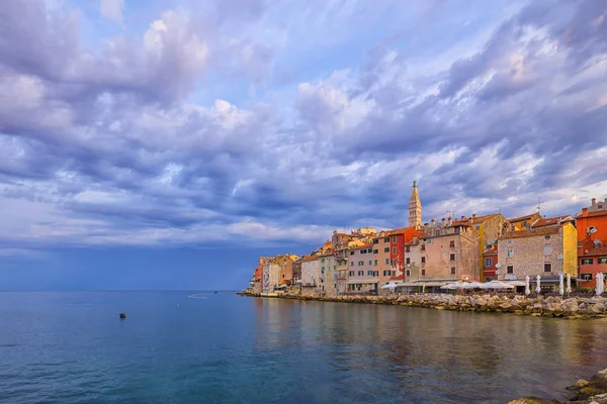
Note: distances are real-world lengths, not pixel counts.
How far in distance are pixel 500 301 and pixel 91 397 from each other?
53.8 meters

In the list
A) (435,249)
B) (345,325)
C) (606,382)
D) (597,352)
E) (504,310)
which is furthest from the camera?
(435,249)

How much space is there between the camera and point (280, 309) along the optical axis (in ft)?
247

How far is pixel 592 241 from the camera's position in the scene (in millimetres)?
62344

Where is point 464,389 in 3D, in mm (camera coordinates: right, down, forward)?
(7192, 8364, 18750)

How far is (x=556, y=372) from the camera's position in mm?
21609

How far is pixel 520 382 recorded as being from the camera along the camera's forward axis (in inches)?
781

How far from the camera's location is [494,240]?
77000 millimetres

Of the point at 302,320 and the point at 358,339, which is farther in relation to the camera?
the point at 302,320

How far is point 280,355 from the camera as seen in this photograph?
28.5 m

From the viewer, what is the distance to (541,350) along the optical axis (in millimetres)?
27219

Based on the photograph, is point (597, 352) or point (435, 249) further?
point (435, 249)

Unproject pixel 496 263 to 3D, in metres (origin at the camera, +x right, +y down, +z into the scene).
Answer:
(32.84, 10.43, 71.69)

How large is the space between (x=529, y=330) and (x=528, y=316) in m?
15.6

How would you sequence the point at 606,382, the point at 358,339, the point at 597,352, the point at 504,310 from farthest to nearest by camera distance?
1. the point at 504,310
2. the point at 358,339
3. the point at 597,352
4. the point at 606,382

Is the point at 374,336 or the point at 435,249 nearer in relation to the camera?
the point at 374,336

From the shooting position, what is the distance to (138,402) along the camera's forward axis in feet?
60.5

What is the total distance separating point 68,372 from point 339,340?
19.0 meters

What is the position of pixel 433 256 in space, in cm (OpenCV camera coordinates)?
(2408, 1003, 7794)

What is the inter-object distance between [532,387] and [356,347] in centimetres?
1298

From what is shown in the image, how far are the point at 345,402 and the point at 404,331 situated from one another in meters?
21.9

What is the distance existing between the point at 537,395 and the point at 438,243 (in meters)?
61.1

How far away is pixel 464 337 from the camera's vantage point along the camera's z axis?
33312mm
